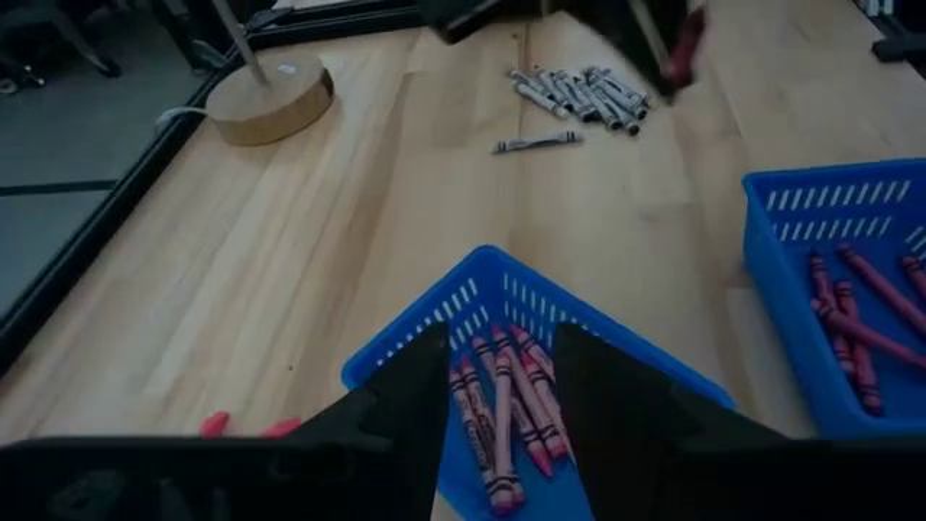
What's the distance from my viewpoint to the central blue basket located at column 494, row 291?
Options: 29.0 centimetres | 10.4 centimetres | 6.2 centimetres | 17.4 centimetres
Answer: 29.0 centimetres
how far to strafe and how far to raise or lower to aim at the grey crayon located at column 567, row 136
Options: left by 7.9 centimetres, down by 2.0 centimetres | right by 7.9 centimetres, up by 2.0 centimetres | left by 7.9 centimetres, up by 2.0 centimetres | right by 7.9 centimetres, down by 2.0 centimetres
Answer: right by 7.9 centimetres, up by 2.0 centimetres
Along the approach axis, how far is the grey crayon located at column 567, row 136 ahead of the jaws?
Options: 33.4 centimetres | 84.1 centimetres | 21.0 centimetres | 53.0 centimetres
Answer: 33.4 centimetres
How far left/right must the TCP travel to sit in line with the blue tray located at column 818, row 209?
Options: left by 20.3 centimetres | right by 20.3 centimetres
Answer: right by 20.3 centimetres
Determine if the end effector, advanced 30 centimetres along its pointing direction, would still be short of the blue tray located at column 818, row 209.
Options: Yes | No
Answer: No
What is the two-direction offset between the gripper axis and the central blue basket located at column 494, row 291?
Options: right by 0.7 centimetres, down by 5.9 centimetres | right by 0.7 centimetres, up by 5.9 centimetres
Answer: right by 0.7 centimetres, down by 5.9 centimetres
